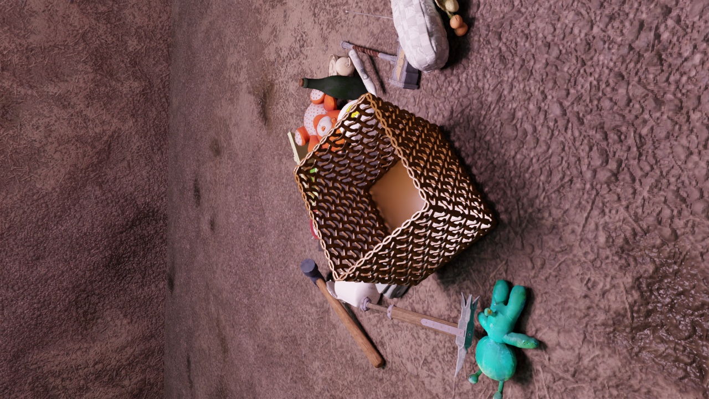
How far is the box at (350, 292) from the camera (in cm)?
121.9
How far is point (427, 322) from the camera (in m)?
1.002
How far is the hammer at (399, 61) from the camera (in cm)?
115.3
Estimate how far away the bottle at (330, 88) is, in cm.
117.2
